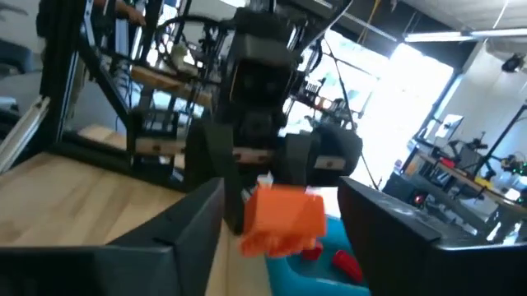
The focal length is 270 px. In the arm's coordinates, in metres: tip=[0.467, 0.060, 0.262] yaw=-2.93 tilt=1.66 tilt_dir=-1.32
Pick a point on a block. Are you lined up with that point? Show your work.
Block: at (283, 218)
Spot straight below the gripper: (277, 214)
Offset right in the image ≈ 0.003 m
Offset up in the image ≈ 0.000 m
Image right, in the arm's axes = (cos(yaw), sin(yaw)) = (cos(-2.93), sin(-2.93)) = (-0.978, -0.210)
Image up, in the arm's axes = (-sin(yaw), cos(yaw)) = (0.210, -0.978)
Move = offset right × image right + offset up × image up = 0.003 × (-0.978, -0.210) + 0.000 × (0.210, -0.978) = (-0.003, -0.001) m
Target = tip + move = (0.467, 0.060) + (-0.003, -0.001) = (0.464, 0.059) m
Length of the move = √((-0.003)² + (-0.001)²) = 0.003 m
Lined up (within 0.02 m)? 0.003 < 0.02, so yes
